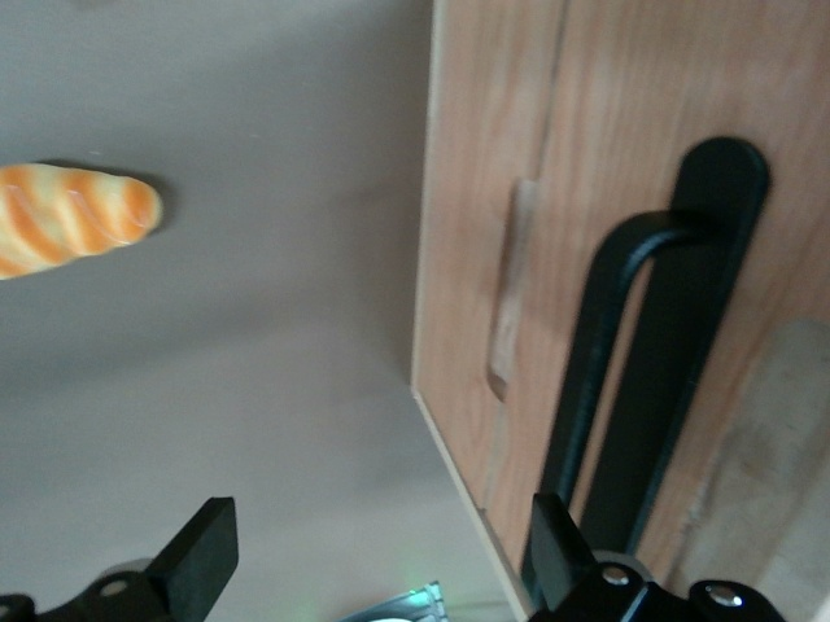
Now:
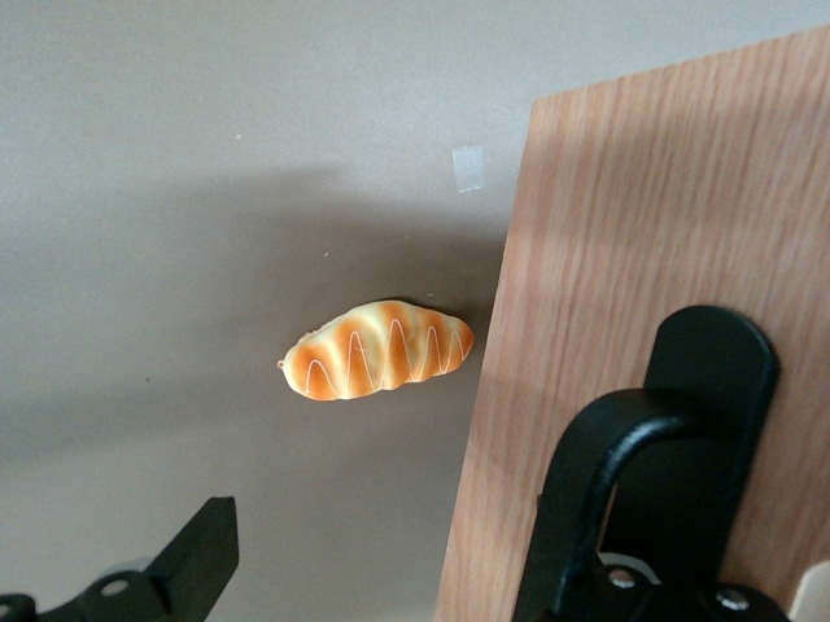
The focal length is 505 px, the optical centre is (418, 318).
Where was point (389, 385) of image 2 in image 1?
[40, 262]
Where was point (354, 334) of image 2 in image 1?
out of view
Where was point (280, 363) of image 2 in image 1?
out of view
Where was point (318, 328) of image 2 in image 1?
out of view
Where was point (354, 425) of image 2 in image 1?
[66, 306]
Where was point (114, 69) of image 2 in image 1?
out of view
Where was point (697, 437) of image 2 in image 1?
on the gripper
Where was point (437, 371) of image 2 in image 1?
[106, 241]
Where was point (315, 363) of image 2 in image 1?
out of view
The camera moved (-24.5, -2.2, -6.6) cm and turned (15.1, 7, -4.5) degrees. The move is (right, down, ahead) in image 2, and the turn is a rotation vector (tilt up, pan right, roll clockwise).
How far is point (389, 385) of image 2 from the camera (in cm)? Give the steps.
Match in image 1: (40, 262)
Lens distortion: small
With the camera's turn undone = (40, 262) rotated by (-15.1, -7, 4.5) degrees = (-64, 362)
Shift in x = -64 - 389 = -453 px
Pixels from centre = -64 - 418 = -482 px
Depth = (focal length * move right - pixels from centre * move ahead) / shift = (505 * (-24.5) - (-482) * (-6.6)) / (-453) = (-12372.5 - 3181.2) / (-453) = -15553.7 / (-453) = 34.3 cm
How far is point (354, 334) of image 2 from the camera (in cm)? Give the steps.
Match in image 1: out of view, so can't triangulate
Depth ≈ 32.5 cm
